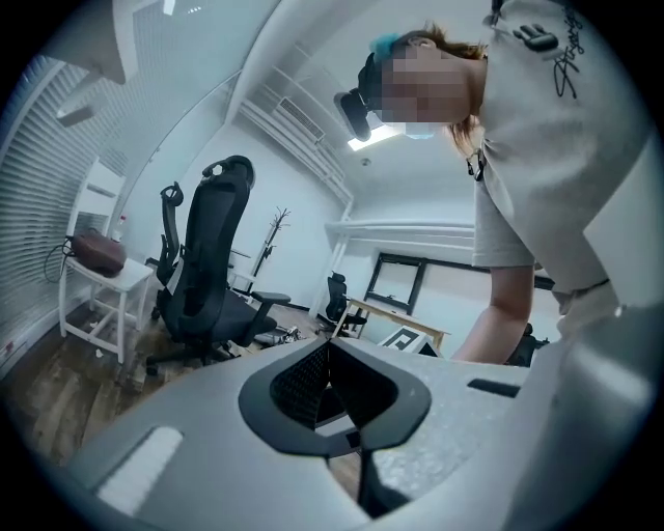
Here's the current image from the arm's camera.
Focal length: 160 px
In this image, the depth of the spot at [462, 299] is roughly 1921 mm.
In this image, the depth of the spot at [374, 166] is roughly 2891 mm.
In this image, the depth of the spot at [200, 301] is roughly 497 mm.
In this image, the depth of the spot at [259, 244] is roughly 2627 mm.
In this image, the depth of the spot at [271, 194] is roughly 2624 mm.
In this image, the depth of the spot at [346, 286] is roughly 2984 mm.
